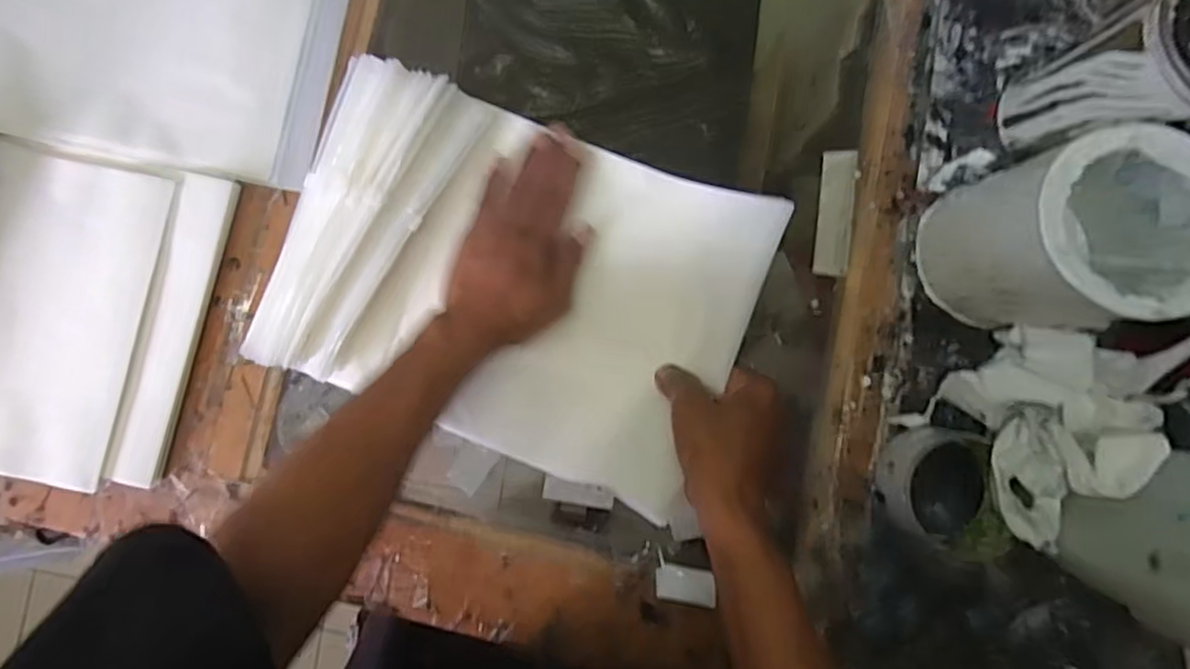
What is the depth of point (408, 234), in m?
0.475
